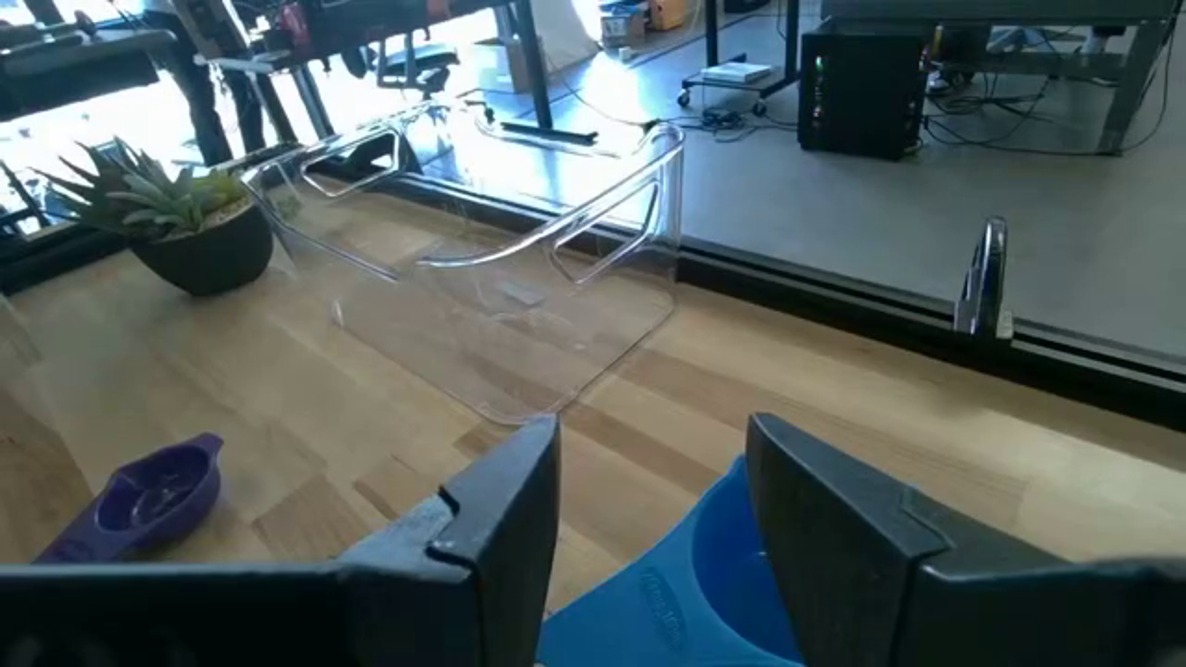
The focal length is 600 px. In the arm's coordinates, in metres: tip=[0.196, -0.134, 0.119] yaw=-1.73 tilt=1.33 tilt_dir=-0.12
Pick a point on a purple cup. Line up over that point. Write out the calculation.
Purple cup: pixel (151, 499)
Spot straight below the gripper: below the picture
Error right in the picture ≈ -0.258 m
Error up in the picture ≈ 0.120 m
Picture right, in the arm's axes = (cos(yaw), sin(yaw)) = (cos(-1.73), sin(-1.73)) = (-0.159, -0.987)
Picture up, in the arm's axes = (-sin(yaw), cos(yaw)) = (0.987, -0.159)
Move = error right × picture right + error up × picture up = -0.258 × (-0.159, -0.987) + 0.120 × (0.987, -0.159) = (0.159, 0.236) m
Goal = tip + move = (0.196, -0.134) + (0.159, 0.236) = (0.355, 0.102) m
Distance to move = √(0.159² + 0.236²) = 0.285 m
Lined up before the move (within 0.02 m)? 0.285 ≥ 0.02, so no
